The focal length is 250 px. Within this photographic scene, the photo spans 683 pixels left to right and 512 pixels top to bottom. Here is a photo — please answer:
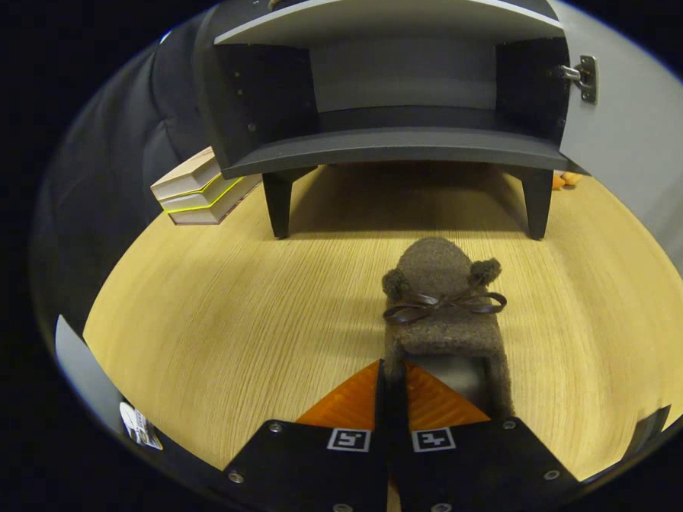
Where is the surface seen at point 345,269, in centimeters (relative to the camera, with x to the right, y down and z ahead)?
(0.4, 1.5, 24.9)

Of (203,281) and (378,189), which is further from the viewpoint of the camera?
(378,189)

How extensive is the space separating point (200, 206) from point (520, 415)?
1.626 feet

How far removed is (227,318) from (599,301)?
0.383m

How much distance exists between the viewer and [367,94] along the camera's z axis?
0.354 metres

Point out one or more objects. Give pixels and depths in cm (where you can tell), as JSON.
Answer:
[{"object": "cabinet", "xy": [395, 93], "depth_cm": 34.1}, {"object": "brown shoe", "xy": [442, 306]}, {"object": "table", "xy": [219, 321], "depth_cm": 23.3}]

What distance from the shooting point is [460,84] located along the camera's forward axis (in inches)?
11.50

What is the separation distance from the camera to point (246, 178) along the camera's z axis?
16.90 inches

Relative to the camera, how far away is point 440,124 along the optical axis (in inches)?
8.81

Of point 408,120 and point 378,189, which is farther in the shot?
point 378,189

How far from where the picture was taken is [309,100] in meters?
0.357

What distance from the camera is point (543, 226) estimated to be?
0.207m

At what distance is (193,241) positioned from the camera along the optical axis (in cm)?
36.3

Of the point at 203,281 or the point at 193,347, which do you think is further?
the point at 203,281

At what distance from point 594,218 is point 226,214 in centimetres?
59.2

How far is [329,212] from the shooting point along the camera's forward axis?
0.328 metres

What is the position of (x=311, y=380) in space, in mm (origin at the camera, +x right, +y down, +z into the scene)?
(-28, 110, 172)

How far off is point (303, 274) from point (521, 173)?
0.259 metres
